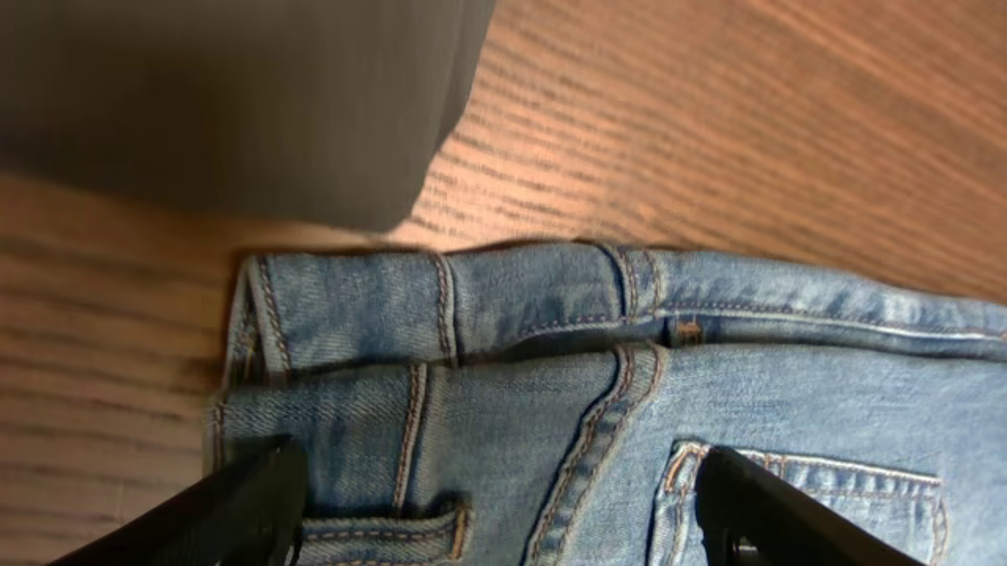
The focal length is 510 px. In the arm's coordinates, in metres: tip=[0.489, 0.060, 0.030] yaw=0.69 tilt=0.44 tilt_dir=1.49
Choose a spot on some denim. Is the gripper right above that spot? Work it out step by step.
Denim: pixel (509, 387)
Spot straight below the gripper: (469, 415)
Offset right in the image ≈ 0.010 m
Offset up in the image ≈ 0.006 m
Image right, in the arm's axes = (cos(yaw), sin(yaw)) = (cos(0.69), sin(0.69)) = (0.771, 0.637)
Image up, in the arm's axes = (-sin(yaw), cos(yaw)) = (-0.637, 0.771)
Move = offset right · image right + offset up · image up = 0.010 · (0.771, 0.637) + 0.006 · (-0.637, 0.771) = (0.004, 0.011) m
Goal = tip + move = (0.489, 0.060) + (0.004, 0.011) = (0.493, 0.071) m
Length of the move = √(0.004² + 0.011²) = 0.012 m
Lined up (within 0.02 m)? 0.012 < 0.02, so yes
